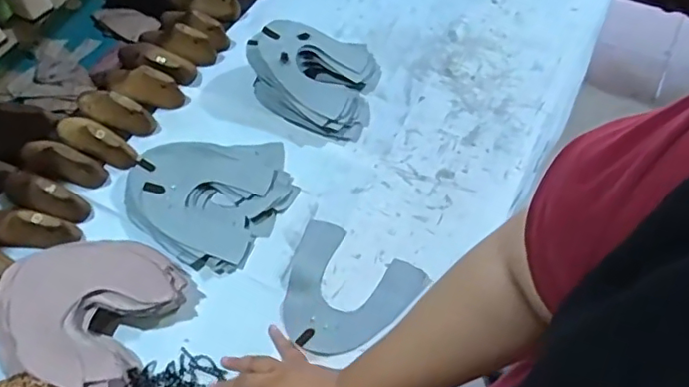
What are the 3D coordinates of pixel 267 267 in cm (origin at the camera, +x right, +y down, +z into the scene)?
(-10.0, 9.7, 73.0)

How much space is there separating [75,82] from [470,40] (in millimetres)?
773

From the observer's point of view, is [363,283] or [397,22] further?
[397,22]

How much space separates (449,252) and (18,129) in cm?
72.7

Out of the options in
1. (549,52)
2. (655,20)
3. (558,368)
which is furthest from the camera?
(655,20)

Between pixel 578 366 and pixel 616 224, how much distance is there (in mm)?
88

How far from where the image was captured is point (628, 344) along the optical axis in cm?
25.2

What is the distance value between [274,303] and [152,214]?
211mm

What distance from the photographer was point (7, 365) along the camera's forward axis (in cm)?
62.0

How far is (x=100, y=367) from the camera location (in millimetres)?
616

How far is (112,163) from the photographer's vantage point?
2.709 ft

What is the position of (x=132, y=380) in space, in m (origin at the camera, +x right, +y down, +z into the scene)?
(-0.243, 0.214, 0.646)

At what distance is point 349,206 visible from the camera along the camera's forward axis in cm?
78.0

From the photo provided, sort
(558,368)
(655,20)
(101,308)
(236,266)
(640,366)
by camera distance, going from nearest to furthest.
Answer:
(640,366), (558,368), (101,308), (236,266), (655,20)

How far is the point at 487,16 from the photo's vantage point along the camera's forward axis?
99.2cm

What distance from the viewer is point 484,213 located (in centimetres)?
75.7

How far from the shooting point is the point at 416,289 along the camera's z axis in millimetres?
691

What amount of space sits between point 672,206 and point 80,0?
4.416 ft

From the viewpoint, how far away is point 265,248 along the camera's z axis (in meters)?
0.745

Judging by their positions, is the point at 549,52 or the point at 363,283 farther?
the point at 549,52

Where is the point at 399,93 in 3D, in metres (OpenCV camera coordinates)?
(0.089, -0.162, 0.903)

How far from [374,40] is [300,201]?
1.081ft

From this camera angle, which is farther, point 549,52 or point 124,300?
point 549,52
